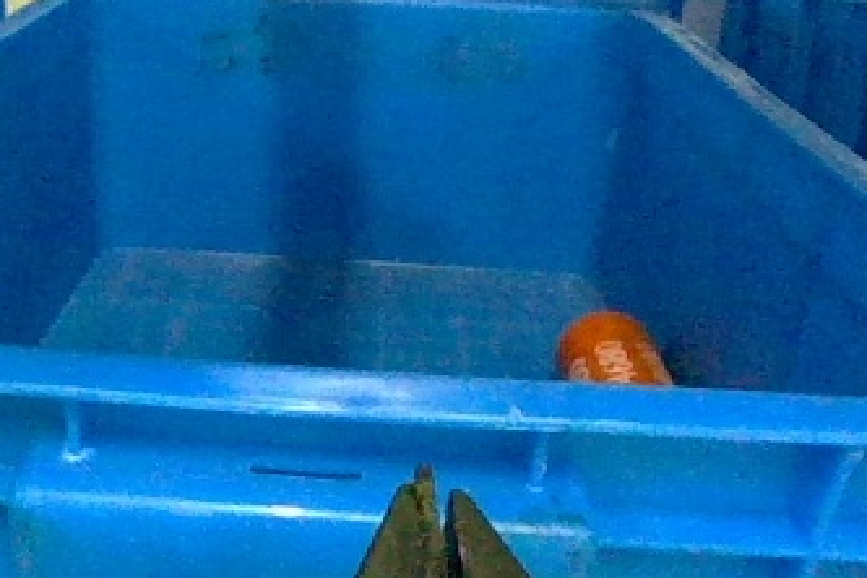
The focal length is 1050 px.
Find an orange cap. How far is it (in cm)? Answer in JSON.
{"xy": [607, 350], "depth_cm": 45.4}
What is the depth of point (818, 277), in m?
0.316
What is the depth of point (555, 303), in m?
0.579
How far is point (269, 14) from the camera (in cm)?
56.6
